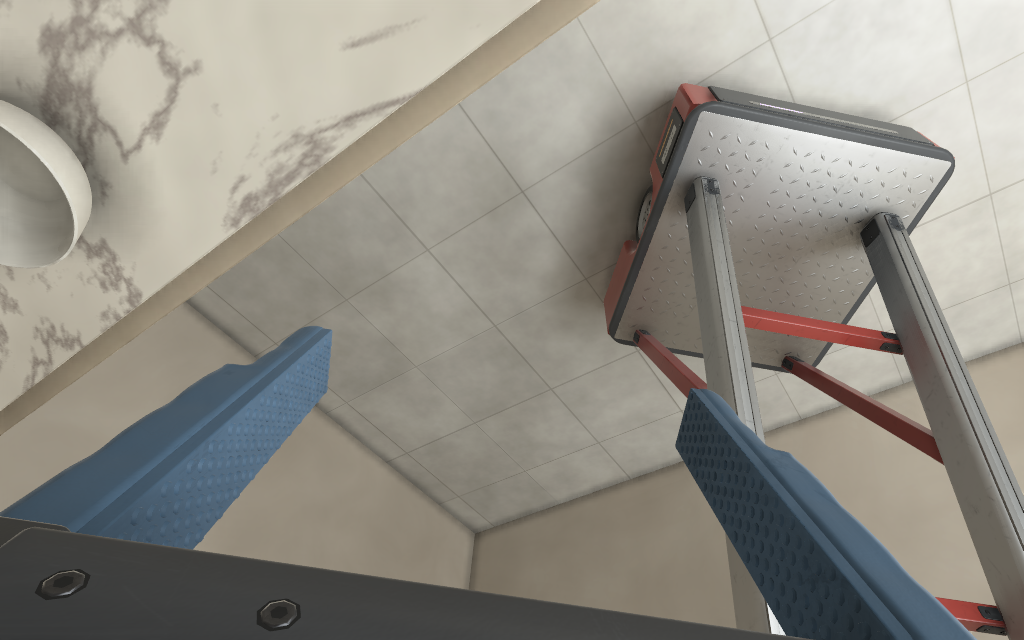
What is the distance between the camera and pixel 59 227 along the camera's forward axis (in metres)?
0.418

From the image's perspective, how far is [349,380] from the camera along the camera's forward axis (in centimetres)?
180.3

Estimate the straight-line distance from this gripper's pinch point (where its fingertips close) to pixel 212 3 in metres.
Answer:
0.305

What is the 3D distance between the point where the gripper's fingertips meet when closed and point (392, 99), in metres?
0.243

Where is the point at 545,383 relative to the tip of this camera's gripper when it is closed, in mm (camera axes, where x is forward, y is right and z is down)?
(1560, 105, 172)

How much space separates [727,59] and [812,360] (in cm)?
74.0

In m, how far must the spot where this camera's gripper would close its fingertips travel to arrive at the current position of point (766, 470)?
0.090

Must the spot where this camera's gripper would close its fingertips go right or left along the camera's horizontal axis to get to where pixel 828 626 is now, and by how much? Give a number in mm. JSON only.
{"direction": "right", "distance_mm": 64}

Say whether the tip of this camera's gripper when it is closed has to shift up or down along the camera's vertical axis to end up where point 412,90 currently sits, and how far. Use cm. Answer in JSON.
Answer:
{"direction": "up", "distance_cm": 17.1}

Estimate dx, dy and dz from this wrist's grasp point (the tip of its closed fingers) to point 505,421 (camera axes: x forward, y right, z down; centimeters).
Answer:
(167.7, -2.0, 31.0)

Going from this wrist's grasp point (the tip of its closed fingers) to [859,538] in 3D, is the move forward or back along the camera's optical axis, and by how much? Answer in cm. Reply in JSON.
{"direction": "back", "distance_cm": 8.4}

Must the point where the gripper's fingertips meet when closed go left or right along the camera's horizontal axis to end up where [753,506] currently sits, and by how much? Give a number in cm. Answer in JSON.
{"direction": "right", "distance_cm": 6.4}

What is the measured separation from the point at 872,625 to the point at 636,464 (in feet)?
6.474

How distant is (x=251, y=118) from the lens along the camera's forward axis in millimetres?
379

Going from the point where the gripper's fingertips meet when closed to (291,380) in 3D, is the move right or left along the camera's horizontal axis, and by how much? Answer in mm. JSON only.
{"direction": "left", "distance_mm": 62}

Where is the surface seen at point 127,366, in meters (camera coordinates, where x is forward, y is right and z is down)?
(1.415, -0.954, 0.115)

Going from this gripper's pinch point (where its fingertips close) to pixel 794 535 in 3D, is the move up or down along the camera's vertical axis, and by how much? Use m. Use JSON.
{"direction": "down", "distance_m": 0.023}

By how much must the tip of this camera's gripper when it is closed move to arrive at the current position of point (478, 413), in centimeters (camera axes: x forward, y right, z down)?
(166.0, -10.8, 28.1)

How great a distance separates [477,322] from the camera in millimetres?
1631

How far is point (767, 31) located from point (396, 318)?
1133 millimetres
